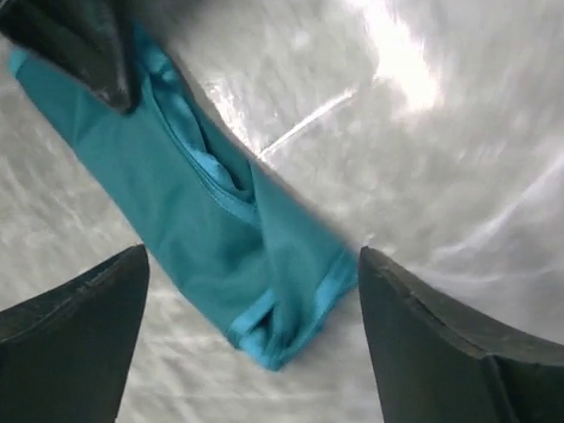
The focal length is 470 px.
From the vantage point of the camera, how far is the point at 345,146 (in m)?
0.24

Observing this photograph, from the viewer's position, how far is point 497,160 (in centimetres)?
21.9

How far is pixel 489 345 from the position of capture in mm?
74

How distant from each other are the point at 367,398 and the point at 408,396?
165 millimetres

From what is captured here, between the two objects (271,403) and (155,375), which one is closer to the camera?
(271,403)

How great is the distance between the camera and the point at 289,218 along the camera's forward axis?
0.775ft

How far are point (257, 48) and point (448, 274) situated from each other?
0.15 metres

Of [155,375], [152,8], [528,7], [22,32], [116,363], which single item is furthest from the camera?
[155,375]

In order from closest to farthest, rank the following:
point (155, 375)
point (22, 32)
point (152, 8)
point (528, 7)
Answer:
point (528, 7), point (22, 32), point (152, 8), point (155, 375)

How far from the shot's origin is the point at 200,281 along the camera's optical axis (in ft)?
0.87

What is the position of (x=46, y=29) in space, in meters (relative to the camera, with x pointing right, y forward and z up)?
(-0.121, 0.233, 0.093)

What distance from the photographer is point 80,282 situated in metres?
0.11

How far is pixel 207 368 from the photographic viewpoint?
0.927 ft

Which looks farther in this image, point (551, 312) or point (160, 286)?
point (160, 286)

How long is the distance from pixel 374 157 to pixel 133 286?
0.475ft

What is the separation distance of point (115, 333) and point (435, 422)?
0.08 meters

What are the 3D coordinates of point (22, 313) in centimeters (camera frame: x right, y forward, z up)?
(-5.0, 8.9, -2.0)

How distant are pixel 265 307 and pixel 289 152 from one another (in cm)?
8.2

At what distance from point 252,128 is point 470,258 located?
5.09 inches

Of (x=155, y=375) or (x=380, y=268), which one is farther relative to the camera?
(x=155, y=375)

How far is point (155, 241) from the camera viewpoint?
0.906 ft

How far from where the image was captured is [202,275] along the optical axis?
0.865 ft

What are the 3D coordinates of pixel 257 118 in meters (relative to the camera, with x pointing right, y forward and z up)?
(-0.013, 0.255, 0.050)
